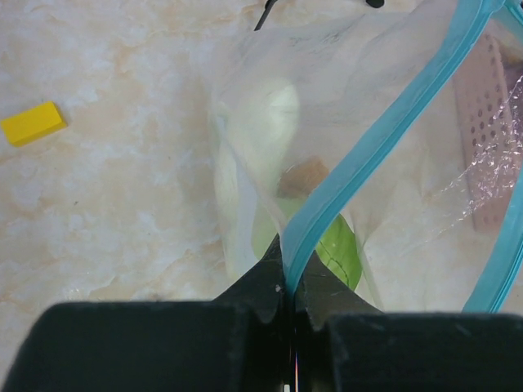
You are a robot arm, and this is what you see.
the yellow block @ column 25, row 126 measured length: 0.051 meters
